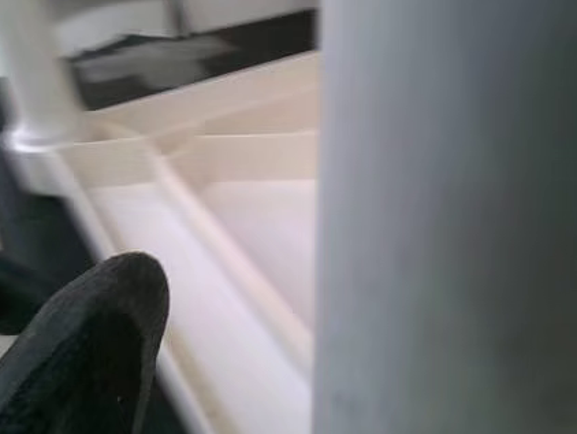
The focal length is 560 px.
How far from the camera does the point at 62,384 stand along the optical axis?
66 millimetres

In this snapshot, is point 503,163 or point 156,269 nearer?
point 503,163

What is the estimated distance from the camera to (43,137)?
35.0 cm

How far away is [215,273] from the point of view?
272mm

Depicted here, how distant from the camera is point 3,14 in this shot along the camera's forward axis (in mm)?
324

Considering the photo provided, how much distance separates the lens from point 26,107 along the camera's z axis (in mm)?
348

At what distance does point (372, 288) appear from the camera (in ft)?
0.179

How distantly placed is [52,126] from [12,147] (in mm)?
27

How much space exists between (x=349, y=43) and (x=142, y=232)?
264 millimetres

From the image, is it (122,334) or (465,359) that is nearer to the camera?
(465,359)

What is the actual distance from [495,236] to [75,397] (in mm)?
52

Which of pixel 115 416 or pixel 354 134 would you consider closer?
pixel 354 134

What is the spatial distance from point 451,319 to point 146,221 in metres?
0.272

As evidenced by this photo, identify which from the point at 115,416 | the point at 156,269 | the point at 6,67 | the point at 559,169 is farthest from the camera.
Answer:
the point at 6,67

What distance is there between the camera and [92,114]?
37.2 centimetres

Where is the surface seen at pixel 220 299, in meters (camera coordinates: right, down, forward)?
(-0.031, 0.038, 0.257)

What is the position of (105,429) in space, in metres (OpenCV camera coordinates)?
(-0.023, 0.026, 0.070)

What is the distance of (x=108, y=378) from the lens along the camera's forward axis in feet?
0.238

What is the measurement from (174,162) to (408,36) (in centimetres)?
32.3

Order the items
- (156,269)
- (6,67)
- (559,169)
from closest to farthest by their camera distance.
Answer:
1. (559,169)
2. (156,269)
3. (6,67)

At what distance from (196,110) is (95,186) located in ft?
0.312

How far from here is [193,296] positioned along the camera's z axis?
258mm

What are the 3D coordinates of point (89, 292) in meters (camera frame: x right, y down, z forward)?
(-0.030, 0.011, 0.084)
